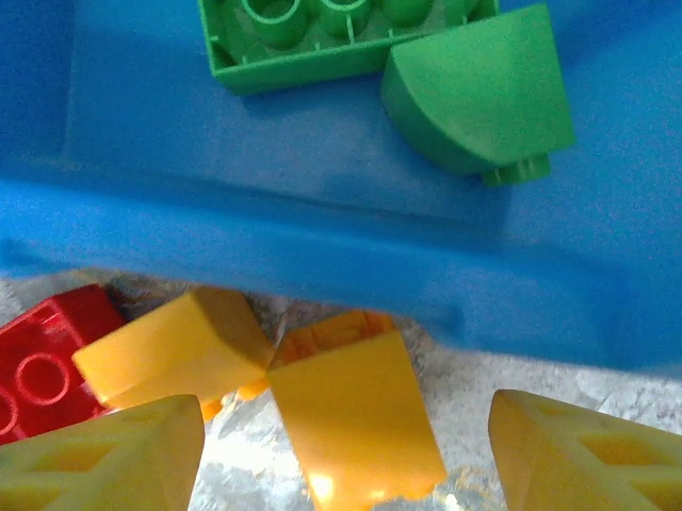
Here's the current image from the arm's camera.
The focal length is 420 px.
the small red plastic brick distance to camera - 4.1 inches
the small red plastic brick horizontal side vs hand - Left
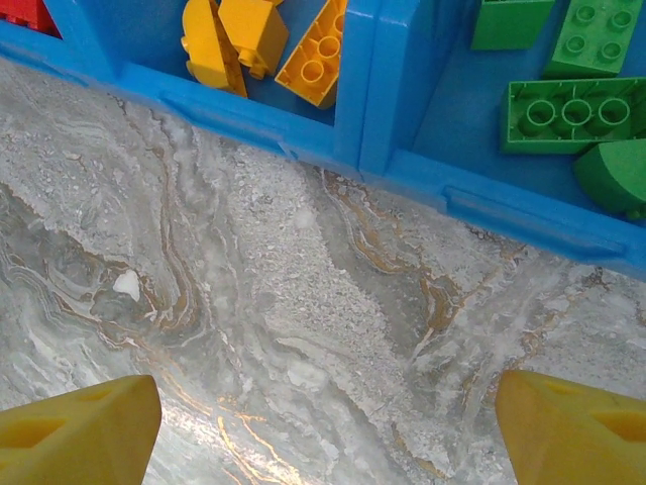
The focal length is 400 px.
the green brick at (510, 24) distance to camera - 7.7 inches
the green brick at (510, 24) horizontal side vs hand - Right
